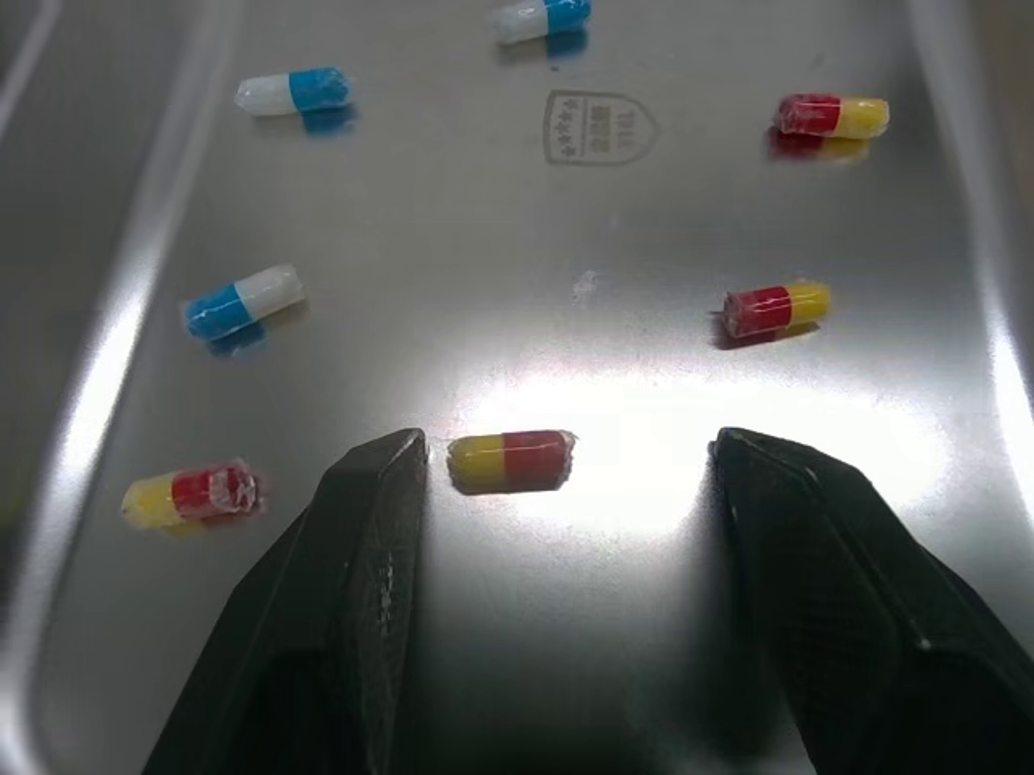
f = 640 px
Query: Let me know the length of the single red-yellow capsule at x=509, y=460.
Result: Somewhere around 2.0 cm.
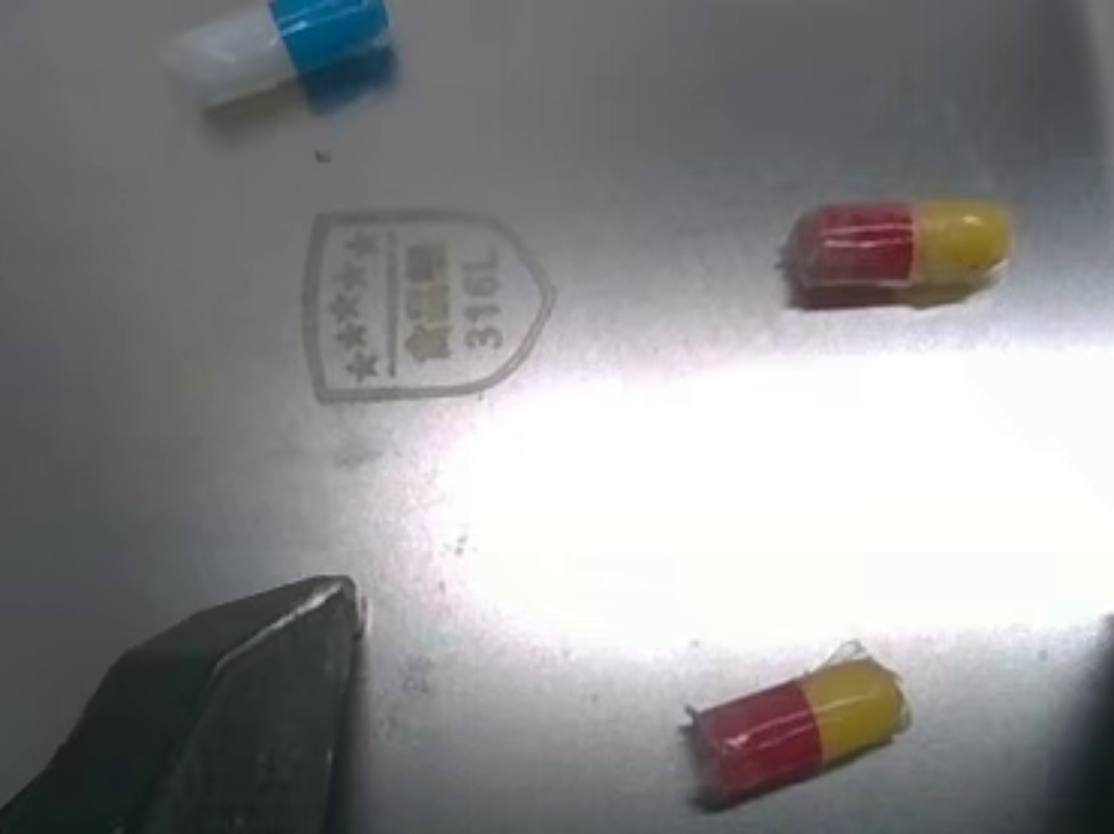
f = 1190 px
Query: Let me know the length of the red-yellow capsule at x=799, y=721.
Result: Somewhere around 1.9 cm.
